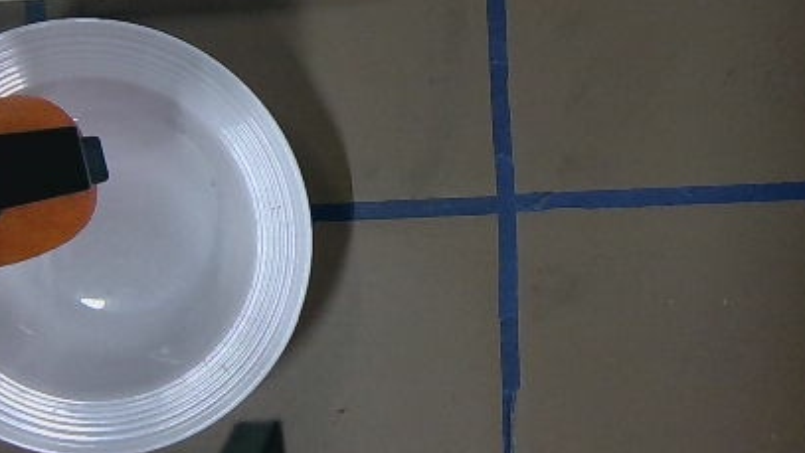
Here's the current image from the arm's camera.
### After a vertical flip (top swapped with bottom), which half of the image would the plate at 105,347 be in, left or right?
Left

### The orange at 26,232 never gets reached by a sideways scan starting at the image centre if the scan goes which way, left or right?
Right

